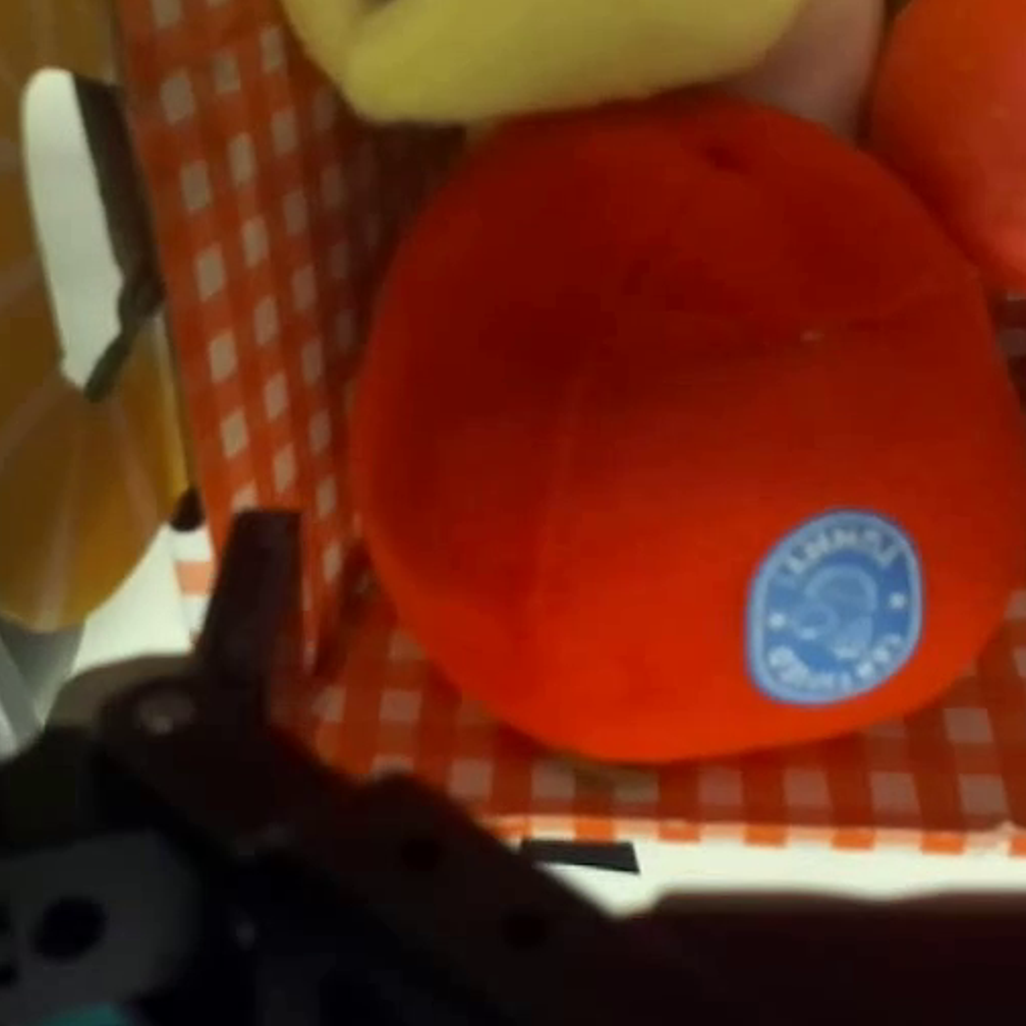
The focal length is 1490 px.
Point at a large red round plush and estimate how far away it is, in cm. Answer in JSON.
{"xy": [695, 495], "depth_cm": 15.0}
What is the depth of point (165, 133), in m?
0.162
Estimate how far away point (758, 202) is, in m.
0.159
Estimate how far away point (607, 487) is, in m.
0.152
